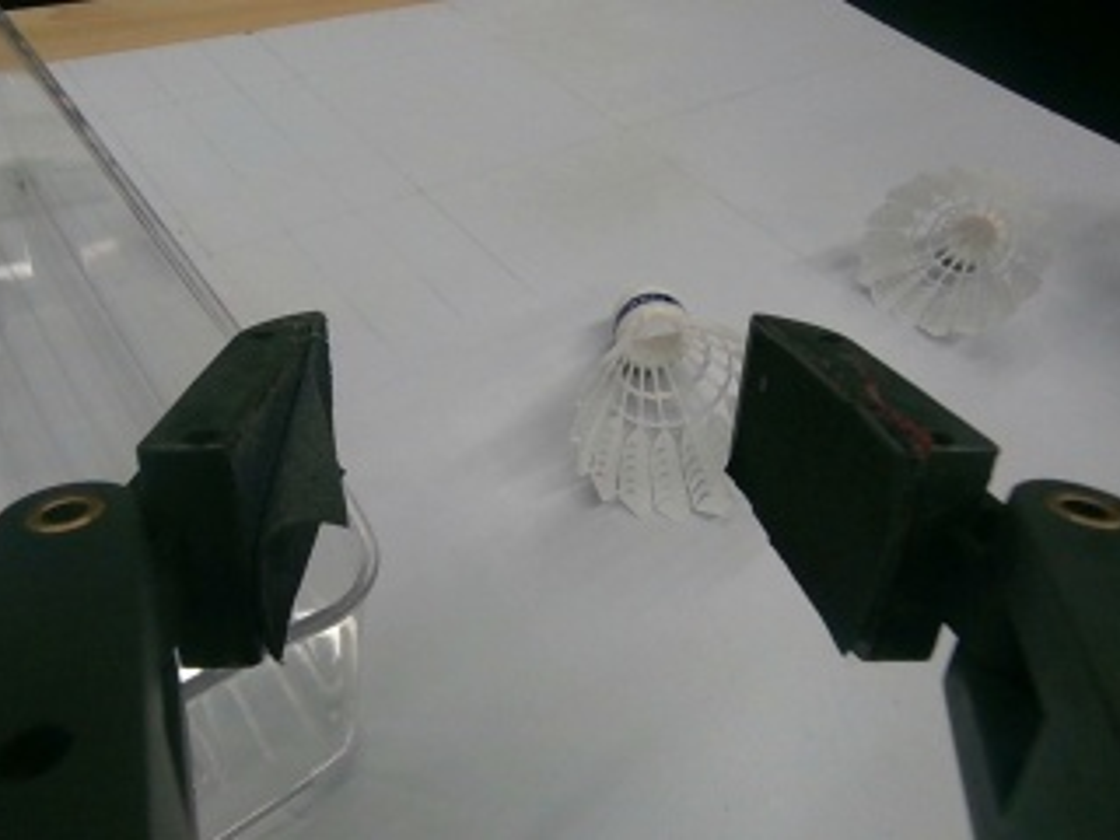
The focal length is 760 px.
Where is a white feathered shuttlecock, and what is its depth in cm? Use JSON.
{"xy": [953, 250], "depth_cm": 30.8}
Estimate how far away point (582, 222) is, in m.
0.314
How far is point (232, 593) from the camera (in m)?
0.078
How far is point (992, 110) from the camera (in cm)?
45.8
